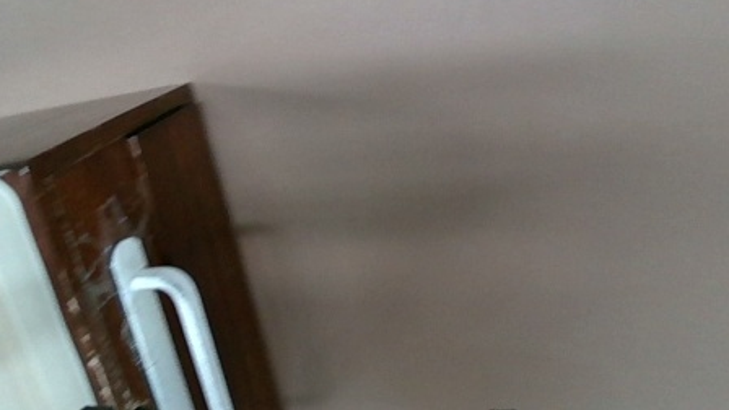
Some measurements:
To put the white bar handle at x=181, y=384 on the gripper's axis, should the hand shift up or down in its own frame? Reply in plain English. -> In gripper coordinates, pointing straight at the white bar handle at x=181, y=384 requires the gripper to move down.
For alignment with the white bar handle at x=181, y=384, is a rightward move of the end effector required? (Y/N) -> N
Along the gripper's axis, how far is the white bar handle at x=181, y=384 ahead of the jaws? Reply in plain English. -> Only counting the approach direction, the white bar handle at x=181, y=384 is forward of the fingertip plane by 22.2 cm.
